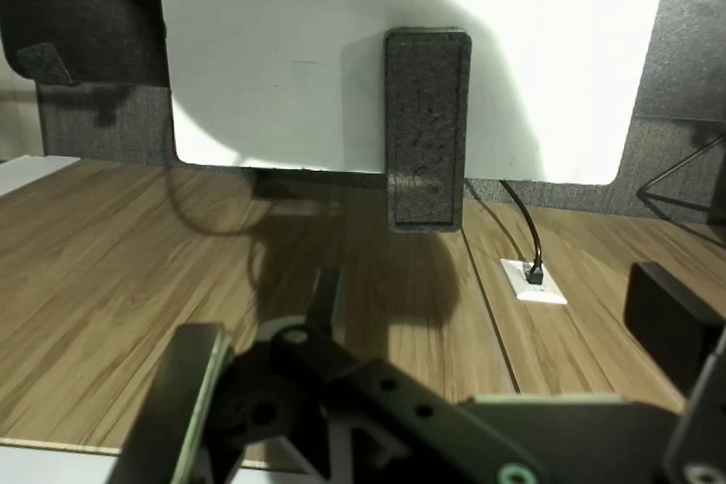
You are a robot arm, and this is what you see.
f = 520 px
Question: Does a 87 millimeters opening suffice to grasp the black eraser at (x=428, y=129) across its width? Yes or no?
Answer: yes

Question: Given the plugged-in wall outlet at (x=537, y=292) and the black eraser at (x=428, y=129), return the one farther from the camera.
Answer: The plugged-in wall outlet is farther.

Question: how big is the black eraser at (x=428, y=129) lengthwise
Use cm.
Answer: It comes to about 12.8 centimeters.

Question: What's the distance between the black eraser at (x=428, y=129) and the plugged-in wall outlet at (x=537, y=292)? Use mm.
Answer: My estimate is 645 millimeters.

